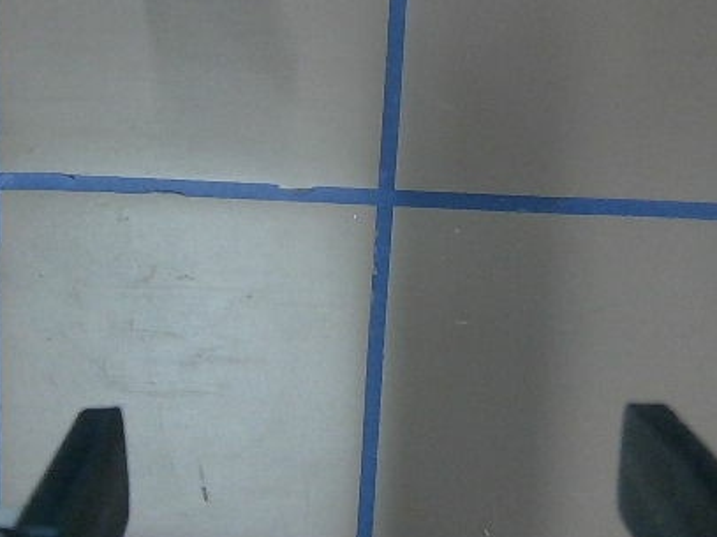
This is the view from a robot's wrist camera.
**Question:** Camera distance of the surface at (391, 236)? Answer in a sentence.
**Answer:** The camera sees the surface at (391, 236) at a depth of 492 mm.

**Question:** How far is the surface at (675, 48) from me, looking through this camera? Answer in a sentence.
**Answer:** From the look of it, the surface at (675, 48) is 483 mm from the camera.

**Question:** Along the viewing direction, how far away is the surface at (362, 485)? Answer in a sentence.
**Answer:** The distance from the camera to the surface at (362, 485) is 509 mm.

**Question:** i need the depth for the surface at (247, 263)
Answer in a sentence.
**Answer:** From the look of it, the surface at (247, 263) is 493 mm from the camera.

**Question:** What's the z-distance of the surface at (365, 301) from the camera? Answer in a sentence.
**Answer:** The surface at (365, 301) has a depth from the camera of 496 mm.

